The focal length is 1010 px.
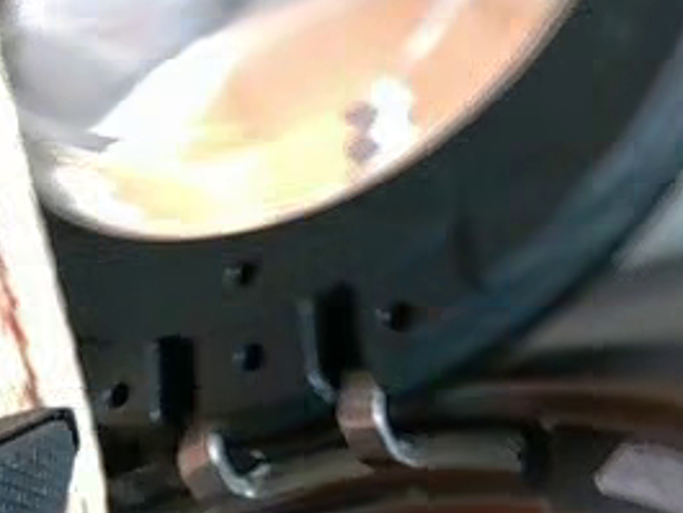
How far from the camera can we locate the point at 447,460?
12.67 inches

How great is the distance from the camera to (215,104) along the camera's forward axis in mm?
379

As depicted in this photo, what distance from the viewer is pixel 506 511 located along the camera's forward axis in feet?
0.951

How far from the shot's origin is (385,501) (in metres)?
0.319

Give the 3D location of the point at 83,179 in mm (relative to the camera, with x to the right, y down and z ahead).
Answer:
(-94, -28, 383)

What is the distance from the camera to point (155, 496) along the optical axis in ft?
1.183

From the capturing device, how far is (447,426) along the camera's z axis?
0.336 metres

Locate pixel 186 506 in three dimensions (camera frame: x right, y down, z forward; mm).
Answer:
(-54, 88, 353)

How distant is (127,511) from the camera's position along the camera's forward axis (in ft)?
1.191

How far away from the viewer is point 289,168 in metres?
0.359

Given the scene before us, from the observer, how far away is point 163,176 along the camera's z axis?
1.235 feet
